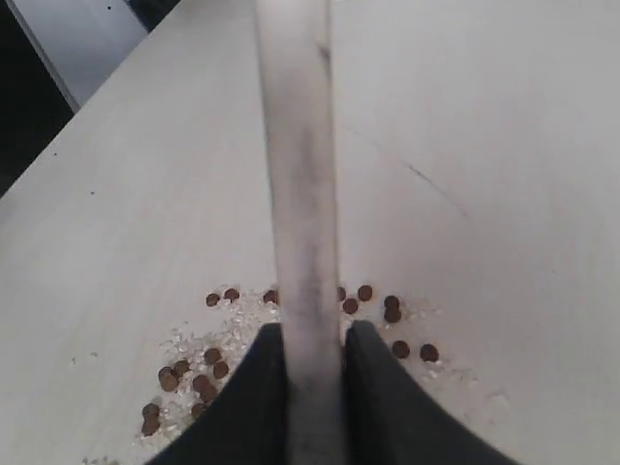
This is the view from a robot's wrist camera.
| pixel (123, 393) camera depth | 10.3 in |
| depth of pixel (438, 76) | 16.1 in |
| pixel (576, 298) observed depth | 9.3 in |
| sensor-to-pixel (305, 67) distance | 3.0 in |
